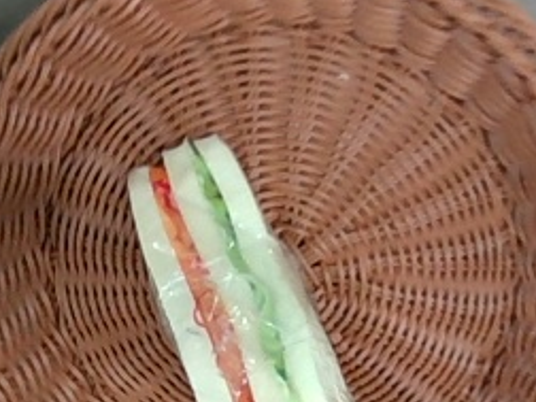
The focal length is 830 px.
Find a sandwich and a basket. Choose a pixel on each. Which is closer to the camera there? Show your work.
Sandwich: at (239, 320), depth ≈ 30.6 cm
Basket: at (486, 122), depth ≈ 35.1 cm
Compare the depths: 30.6 < 35.1
Closer: sandwich
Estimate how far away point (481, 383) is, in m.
0.388
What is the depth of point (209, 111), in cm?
36.3
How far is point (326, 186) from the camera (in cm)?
36.5
